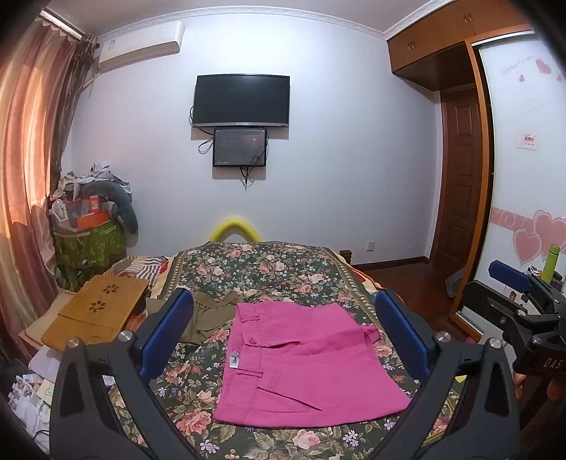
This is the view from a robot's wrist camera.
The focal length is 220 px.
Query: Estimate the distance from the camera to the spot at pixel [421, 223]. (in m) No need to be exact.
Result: 2.1 metres.
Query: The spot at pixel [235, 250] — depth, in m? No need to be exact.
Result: 1.0 metres.
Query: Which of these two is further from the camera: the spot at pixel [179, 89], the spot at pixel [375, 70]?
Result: The spot at pixel [375, 70].
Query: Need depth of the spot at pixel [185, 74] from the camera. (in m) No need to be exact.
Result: 1.3 metres.
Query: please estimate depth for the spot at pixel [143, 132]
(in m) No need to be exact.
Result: 1.4 metres.
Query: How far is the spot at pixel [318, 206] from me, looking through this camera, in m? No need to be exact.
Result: 1.8 metres.
